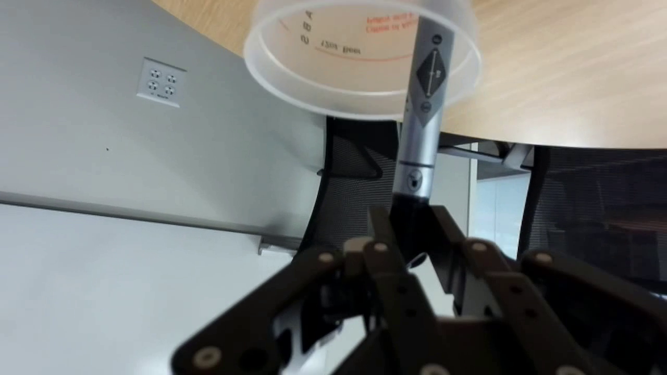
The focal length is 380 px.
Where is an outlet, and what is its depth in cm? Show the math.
Position in the image: (160, 77)
Opposite edges: (156, 101), (167, 64)
Span in the image = sqrt((167 - 156)^2 + (101 - 64)^2) = 39 px
Real span: about 11.8 cm
Distance from the camera = focal length * real span / span in the image = 380 * 11.8 / 39 = 115.0 cm
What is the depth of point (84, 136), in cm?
101.8
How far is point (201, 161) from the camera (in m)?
1.183
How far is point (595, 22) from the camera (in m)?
0.278
